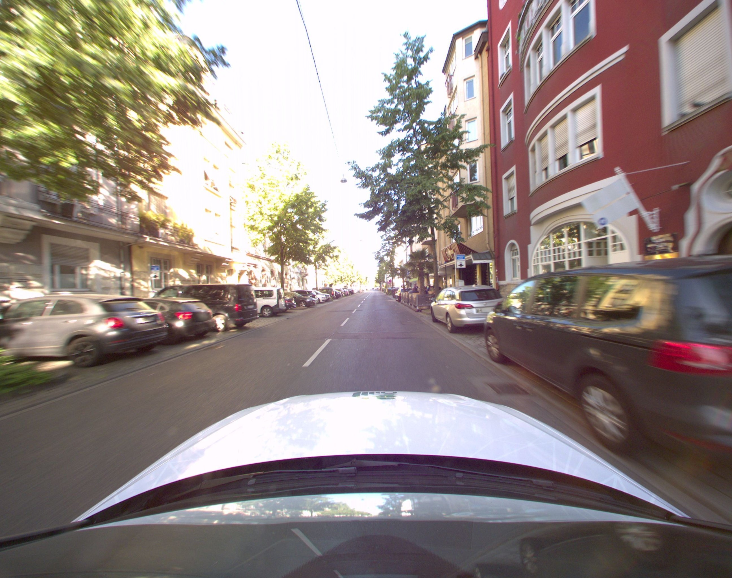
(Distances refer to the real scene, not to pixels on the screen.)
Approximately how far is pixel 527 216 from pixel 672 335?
12469 mm

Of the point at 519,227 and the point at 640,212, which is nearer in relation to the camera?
the point at 640,212

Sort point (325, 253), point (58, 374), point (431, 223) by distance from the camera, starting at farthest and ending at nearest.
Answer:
point (325, 253) → point (431, 223) → point (58, 374)

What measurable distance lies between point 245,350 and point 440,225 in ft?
40.1

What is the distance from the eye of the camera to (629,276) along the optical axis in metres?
2.42

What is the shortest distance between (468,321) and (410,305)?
11.2 metres

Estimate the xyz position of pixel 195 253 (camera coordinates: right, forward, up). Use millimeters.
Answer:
(-11552, 17963, 2176)

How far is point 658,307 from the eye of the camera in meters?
2.09

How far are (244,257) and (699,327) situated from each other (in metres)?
28.6

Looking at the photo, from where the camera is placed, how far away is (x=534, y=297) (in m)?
3.88

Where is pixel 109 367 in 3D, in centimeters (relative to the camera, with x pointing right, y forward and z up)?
(-571, 597, -171)

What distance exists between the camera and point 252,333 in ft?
33.9

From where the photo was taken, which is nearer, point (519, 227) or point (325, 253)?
point (519, 227)

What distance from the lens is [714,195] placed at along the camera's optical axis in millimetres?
5906

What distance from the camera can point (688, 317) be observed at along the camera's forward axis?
1972mm

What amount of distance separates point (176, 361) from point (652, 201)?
1241 cm

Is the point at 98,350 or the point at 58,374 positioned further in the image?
the point at 98,350

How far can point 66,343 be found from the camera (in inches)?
239

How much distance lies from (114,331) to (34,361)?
1282mm

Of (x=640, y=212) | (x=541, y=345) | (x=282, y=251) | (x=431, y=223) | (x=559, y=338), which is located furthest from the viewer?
(x=282, y=251)

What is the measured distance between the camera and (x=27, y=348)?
6018mm

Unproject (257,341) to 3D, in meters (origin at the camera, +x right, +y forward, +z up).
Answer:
(-3.59, 8.66, -1.68)

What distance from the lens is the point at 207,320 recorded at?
9.37 metres
